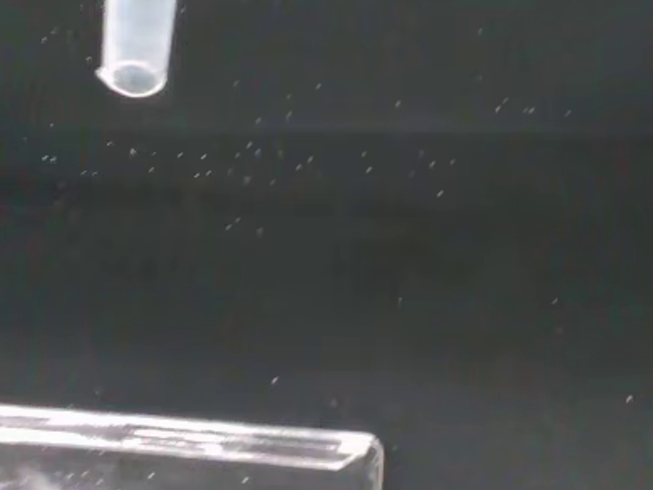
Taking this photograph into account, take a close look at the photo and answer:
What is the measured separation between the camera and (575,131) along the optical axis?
0.429 m

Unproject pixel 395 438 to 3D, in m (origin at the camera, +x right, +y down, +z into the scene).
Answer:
(0.020, 0.055, 0.290)

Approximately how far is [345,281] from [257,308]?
33mm

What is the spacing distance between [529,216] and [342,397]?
11.8 centimetres

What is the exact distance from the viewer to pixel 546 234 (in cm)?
37.0

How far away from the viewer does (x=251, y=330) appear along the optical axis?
325 millimetres

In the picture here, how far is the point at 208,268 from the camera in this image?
0.349 metres

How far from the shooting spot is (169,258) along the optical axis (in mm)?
353

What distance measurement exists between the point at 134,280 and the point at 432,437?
0.381 feet

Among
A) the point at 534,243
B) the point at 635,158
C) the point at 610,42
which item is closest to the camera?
the point at 534,243

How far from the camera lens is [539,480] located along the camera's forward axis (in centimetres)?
28.0

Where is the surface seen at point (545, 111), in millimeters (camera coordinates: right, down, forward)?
(94, -58, 443)

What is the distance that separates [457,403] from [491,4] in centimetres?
28.9

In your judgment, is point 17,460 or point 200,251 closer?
point 17,460

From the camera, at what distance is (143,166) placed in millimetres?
399

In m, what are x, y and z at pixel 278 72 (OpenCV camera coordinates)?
(-0.022, -0.078, 0.463)

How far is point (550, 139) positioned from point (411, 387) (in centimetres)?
16.0

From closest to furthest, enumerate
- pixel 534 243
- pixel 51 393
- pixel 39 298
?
pixel 51 393
pixel 39 298
pixel 534 243

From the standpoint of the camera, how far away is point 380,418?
0.971 feet

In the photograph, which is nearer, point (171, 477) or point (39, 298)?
point (171, 477)

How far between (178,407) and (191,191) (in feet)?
0.368

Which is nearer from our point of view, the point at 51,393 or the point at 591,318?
the point at 51,393

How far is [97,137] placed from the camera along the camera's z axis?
1.356 ft
